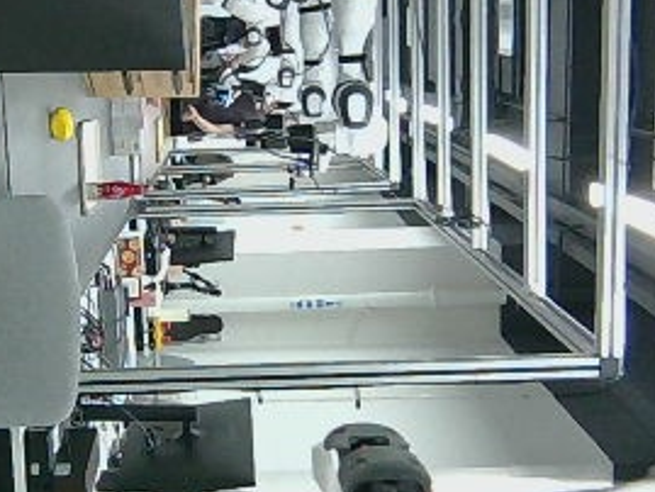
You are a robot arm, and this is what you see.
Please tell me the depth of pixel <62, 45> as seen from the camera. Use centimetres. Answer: about 71.5 centimetres
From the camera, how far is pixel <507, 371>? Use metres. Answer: about 1.987 metres
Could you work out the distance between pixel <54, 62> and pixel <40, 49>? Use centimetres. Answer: about 1.4 centimetres
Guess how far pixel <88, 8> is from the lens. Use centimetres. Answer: about 69.4 centimetres
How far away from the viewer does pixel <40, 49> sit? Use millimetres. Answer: about 716 millimetres
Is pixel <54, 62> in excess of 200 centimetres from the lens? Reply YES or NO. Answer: NO
